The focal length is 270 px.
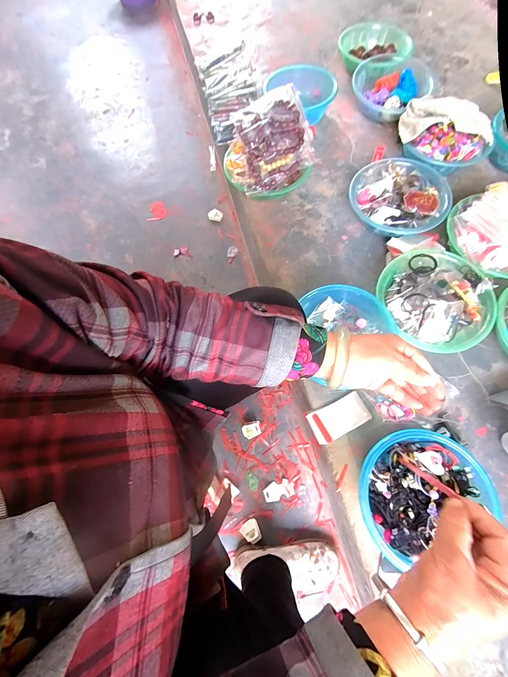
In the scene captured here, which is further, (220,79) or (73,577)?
(220,79)

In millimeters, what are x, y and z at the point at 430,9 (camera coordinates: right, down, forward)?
(694, -1292, 1072)

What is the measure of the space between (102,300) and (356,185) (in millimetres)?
718

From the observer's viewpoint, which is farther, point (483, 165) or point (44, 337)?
point (483, 165)

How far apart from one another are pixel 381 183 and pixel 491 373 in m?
0.515

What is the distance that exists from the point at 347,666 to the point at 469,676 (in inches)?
18.96

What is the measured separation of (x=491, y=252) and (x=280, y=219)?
0.492m

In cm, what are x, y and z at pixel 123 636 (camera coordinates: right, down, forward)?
(-8.0, 18.3, 16.8)

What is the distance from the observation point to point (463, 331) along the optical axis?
578mm

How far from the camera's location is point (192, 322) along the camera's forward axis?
0.300 m

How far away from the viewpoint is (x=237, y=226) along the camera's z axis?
99.2cm

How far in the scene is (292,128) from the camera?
0.641 metres

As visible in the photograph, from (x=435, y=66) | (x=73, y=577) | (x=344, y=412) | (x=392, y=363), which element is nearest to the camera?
(x=73, y=577)

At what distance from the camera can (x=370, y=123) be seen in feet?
2.749

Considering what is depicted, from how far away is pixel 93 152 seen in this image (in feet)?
3.804

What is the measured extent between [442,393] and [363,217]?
53.6cm

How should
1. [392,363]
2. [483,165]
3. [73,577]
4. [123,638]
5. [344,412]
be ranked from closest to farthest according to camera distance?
1. [73,577]
2. [123,638]
3. [392,363]
4. [344,412]
5. [483,165]

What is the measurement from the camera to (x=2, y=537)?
0.374ft

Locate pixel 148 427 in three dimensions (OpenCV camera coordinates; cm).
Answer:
(-9.0, 7.6, 23.2)

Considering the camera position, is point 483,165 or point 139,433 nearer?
point 139,433

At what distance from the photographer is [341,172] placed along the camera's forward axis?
805 millimetres

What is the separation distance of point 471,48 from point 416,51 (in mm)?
212

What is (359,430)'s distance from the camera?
58.1 centimetres
